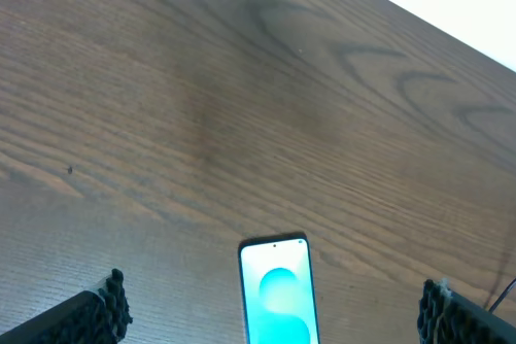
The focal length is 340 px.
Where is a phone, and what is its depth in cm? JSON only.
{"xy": [275, 256], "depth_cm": 34.2}
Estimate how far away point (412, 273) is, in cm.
40.4
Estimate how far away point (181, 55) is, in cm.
33.9
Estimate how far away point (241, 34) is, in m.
0.363
